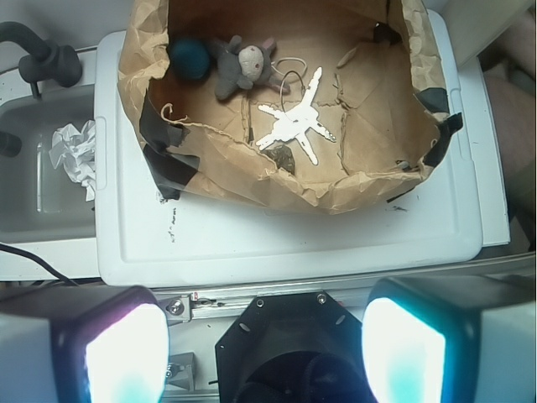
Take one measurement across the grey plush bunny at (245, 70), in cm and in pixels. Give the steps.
Physical size: about 5.0 cm
Edge pixels: (240, 37), (248, 89)
Apparent size = sqrt((248 - 240)^2 + (89 - 37)^2) = 53 px
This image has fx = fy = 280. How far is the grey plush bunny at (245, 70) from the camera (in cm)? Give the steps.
Distance = focal length * physical size / apparent size = 280 * 5.0 / 53 = 26.4 cm
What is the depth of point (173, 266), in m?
0.29
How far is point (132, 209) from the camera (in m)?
0.30
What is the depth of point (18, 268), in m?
0.30
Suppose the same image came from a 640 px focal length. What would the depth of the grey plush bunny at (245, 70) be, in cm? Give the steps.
Distance = focal length * physical size / apparent size = 640 * 5.0 / 53 = 60.4 cm
